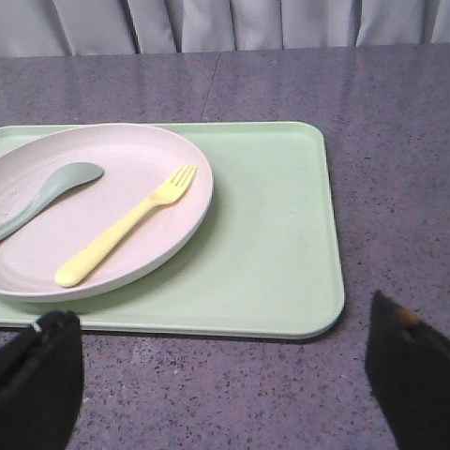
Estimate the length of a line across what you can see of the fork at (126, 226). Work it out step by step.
True size ≈ 15.6 cm
Edges: (58, 284), (196, 168)
Apparent size = √((196 − 58)² + (284 − 168)²) = 180 px
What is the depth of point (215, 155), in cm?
47.0
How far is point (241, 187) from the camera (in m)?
0.426
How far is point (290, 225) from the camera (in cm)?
38.1
